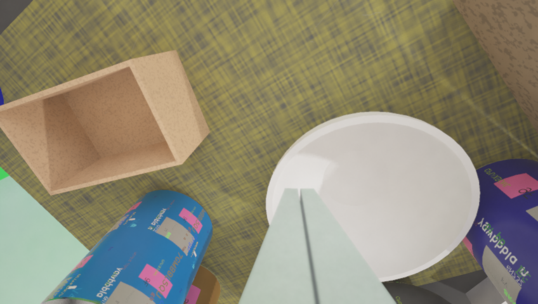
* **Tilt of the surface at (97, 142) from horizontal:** 0°
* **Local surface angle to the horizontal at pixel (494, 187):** 90°
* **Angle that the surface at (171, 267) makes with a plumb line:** 0°
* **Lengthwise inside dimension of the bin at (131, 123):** 0.096m
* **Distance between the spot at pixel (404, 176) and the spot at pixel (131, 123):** 0.208m
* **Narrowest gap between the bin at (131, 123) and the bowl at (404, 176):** 0.053m
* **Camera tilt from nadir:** 26°
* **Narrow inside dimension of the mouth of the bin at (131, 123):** 0.056m
